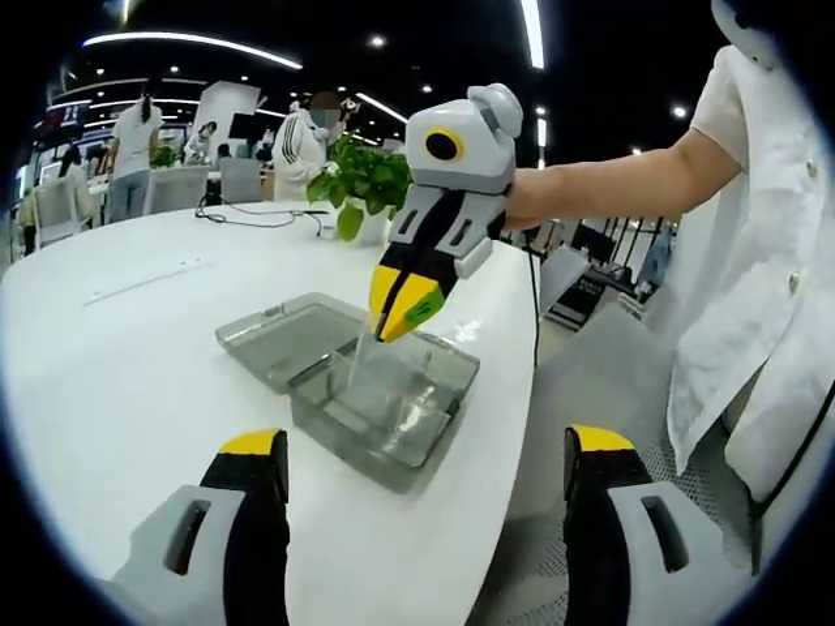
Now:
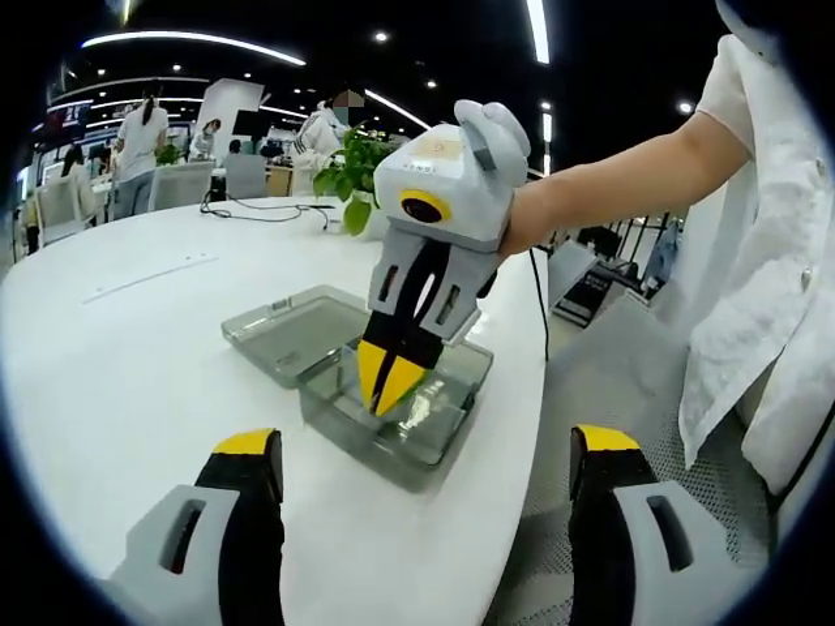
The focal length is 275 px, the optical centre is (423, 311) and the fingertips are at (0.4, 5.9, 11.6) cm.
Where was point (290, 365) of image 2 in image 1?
[282, 371]
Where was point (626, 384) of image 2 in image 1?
[614, 390]
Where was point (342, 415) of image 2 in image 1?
[331, 420]
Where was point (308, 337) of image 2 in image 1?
[300, 342]
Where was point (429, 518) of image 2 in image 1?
[416, 519]
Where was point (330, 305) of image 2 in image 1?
[322, 312]
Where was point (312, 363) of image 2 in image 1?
[303, 368]
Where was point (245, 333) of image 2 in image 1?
[239, 339]
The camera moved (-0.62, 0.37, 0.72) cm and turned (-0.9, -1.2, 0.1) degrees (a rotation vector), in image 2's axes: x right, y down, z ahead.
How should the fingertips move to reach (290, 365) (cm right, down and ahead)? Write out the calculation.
In image 1: (282, 371)
Lens distortion: too large to triangulate
Depth ~ 20.6 cm
Right of the camera ~ -11.0 cm
Down from the camera ~ 4.5 cm
From the fingertips = (right, down, depth) - fingertips = (-11.0, 4.5, 20.6) - (0.4, 5.9, 11.6) = (-11.4, -1.4, 9.0) cm
Is that point where the fingertips would close? no
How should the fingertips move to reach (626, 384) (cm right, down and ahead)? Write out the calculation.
In image 1: (614, 390)
Lens distortion: too large to triangulate
Depth ~ 22.0 cm
Right of the camera ~ 21.0 cm
Down from the camera ~ 7.5 cm
From the fingertips = (right, down, depth) - fingertips = (21.0, 7.5, 22.0) - (0.4, 5.9, 11.6) = (20.6, 1.6, 10.4) cm
Is that point where the fingertips would close? no
